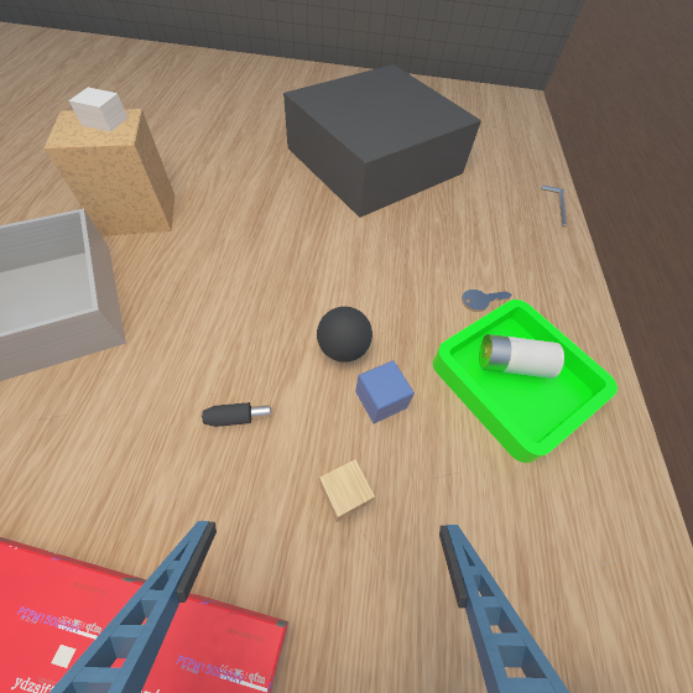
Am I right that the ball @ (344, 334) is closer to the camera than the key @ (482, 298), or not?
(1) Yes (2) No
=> 1
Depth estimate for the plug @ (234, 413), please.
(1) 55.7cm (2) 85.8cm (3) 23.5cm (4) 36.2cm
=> 3
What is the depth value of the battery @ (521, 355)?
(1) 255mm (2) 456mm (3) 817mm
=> 1
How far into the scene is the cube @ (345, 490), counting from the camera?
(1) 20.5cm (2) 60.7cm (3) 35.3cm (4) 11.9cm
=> 1
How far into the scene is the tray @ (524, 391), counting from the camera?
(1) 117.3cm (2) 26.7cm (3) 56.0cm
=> 2
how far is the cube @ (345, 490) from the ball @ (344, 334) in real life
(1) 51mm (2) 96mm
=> 2
